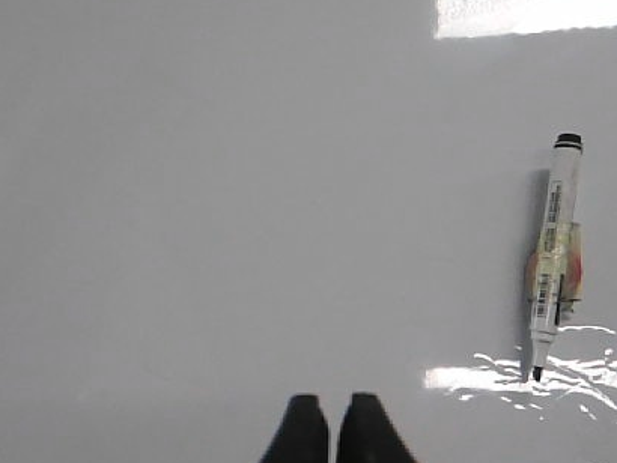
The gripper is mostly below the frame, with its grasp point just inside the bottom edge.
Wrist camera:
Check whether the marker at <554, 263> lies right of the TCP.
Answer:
Yes.
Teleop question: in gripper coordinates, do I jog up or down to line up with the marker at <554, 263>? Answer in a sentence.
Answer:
In the end effector's frame, pointing straight at the marker at <554, 263> requires the gripper to move down.
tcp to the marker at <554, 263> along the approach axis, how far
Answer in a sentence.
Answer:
Along the gripper's pointing direction, the marker at <554, 263> lies ahead of the fingertips by 271 mm.
